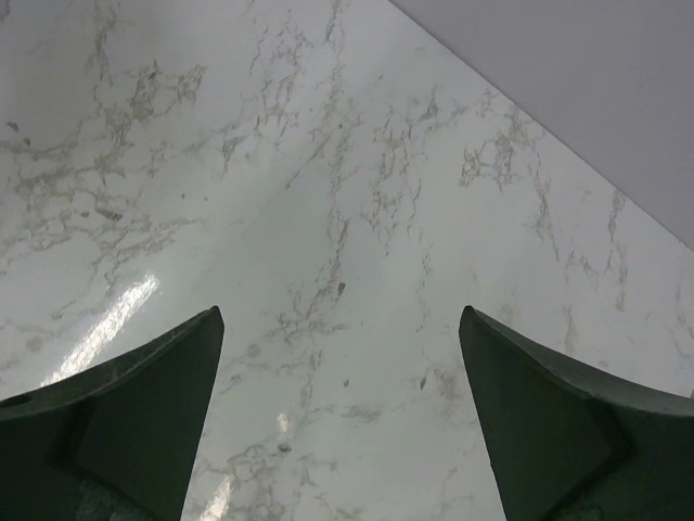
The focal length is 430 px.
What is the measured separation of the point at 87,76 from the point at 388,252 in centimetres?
36.1

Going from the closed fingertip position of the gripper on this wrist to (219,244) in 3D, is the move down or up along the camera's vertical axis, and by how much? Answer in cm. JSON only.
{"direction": "up", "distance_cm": 3.7}

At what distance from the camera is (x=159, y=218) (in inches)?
16.49

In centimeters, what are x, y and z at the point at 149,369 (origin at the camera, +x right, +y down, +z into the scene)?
(-4.4, 2.4, 9.5)

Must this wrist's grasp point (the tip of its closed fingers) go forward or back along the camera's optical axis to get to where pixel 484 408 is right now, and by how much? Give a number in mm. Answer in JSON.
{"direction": "back", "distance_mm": 23}

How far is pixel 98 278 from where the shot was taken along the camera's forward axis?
39.8 centimetres

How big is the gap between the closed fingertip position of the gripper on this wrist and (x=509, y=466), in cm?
6.8

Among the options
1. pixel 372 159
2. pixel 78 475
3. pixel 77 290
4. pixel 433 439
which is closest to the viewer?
pixel 78 475

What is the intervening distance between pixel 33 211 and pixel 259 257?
0.712 feet

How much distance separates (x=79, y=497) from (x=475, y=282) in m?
0.440

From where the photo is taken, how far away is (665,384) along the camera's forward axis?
0.489 meters

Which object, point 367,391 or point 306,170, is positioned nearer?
point 367,391

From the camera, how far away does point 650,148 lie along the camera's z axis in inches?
17.96

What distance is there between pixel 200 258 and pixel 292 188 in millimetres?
119

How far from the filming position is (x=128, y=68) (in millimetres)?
440

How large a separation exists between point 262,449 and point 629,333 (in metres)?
0.432

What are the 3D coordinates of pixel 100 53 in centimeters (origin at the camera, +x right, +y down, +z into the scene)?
(-25.6, -21.7, 43.8)

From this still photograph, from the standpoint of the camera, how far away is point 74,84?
1.401ft

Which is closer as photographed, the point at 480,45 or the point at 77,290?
the point at 77,290

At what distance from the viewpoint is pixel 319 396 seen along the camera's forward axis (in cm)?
41.5

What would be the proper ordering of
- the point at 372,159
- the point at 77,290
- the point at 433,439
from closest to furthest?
1. the point at 77,290
2. the point at 433,439
3. the point at 372,159

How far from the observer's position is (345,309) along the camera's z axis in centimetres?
43.6

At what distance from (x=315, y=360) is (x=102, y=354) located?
19.7 cm

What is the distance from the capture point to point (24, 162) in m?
0.405

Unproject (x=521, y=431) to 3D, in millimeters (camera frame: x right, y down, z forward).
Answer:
(42, 41, 100)

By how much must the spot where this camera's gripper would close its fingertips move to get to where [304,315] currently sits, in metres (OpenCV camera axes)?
(-0.039, 0.033, 0.278)
